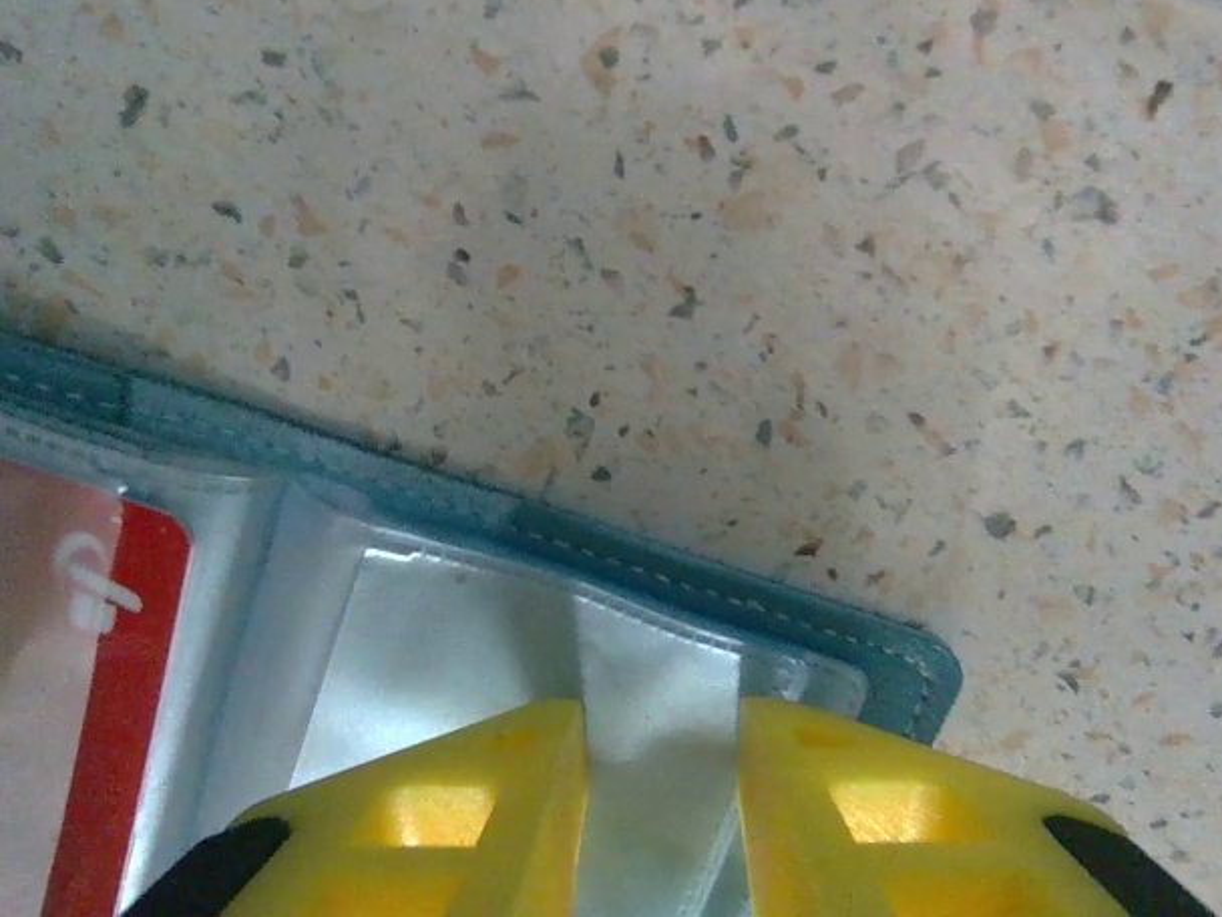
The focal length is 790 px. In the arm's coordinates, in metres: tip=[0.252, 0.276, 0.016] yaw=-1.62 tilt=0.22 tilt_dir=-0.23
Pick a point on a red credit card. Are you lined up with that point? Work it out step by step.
Red credit card: pixel (91, 594)
Where the gripper would land: (656, 720)
Error right in the picture ≈ -0.058 m
Error up in the picture ≈ 0.022 m
Picture right, in the arm's axes = (cos(yaw), sin(yaw)) = (cos(-1.62), sin(-1.62)) = (-0.049, -0.999)
Picture up, in the arm's axes = (-sin(yaw), cos(yaw)) = (0.999, -0.049)
Move = error right · picture right + error up · picture up = -0.058 · (-0.049, -0.999) + 0.022 · (0.999, -0.049) = (0.025, 0.057) m
New position = tip + move = (0.252, 0.276) + (0.025, 0.057) = (0.277, 0.333) m
Distance to move = √(0.025² + 0.057²) = 0.062 m
Lined up (within 0.02 m)? 0.062 ≥ 0.02, so no
